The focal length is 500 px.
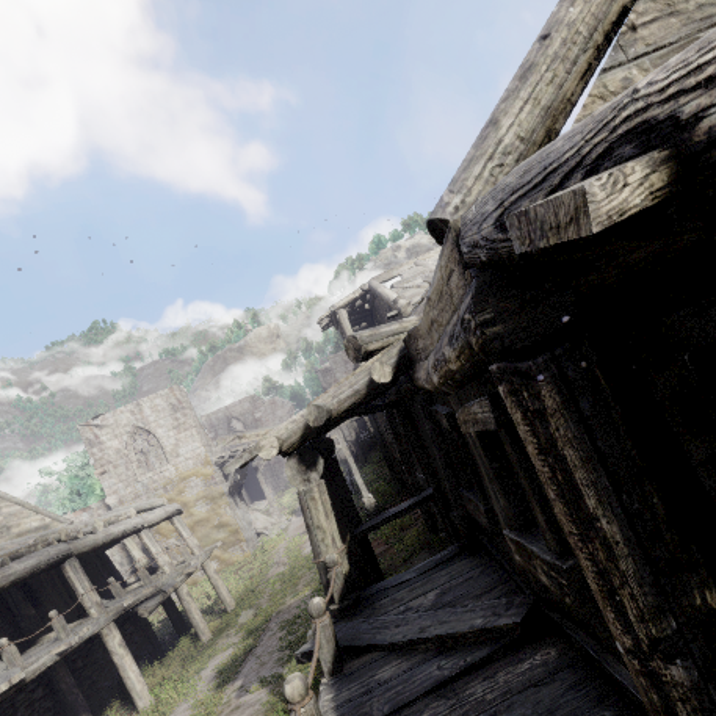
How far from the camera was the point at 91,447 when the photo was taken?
30.5m

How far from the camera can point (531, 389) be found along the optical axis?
241 centimetres

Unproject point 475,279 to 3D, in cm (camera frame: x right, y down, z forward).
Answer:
(64, -41, 266)

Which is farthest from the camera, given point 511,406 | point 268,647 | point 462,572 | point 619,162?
point 268,647

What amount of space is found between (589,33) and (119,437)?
32335mm

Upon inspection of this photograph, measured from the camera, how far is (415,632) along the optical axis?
16.2ft

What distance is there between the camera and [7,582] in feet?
40.7

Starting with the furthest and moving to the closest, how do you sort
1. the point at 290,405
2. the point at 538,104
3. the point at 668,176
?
the point at 290,405, the point at 538,104, the point at 668,176

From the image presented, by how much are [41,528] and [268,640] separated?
907cm

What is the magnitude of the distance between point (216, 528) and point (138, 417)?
8.13 m

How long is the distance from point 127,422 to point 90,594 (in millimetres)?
18000

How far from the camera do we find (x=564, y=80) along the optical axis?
309 centimetres

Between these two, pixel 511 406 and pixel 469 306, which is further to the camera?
pixel 469 306

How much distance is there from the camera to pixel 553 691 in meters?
3.27

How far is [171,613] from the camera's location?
68.3 feet

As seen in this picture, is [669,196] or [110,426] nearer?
[669,196]

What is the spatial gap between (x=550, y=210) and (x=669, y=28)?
3.11 metres

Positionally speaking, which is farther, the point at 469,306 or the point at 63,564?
the point at 63,564

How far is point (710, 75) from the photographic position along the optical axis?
3.34ft

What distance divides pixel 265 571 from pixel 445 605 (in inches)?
807

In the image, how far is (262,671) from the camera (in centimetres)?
1176

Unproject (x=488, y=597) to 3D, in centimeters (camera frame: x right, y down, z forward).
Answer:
(141, 258, 512)

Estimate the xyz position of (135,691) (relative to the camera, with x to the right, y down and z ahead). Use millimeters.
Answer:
(-5986, 9127, 13658)
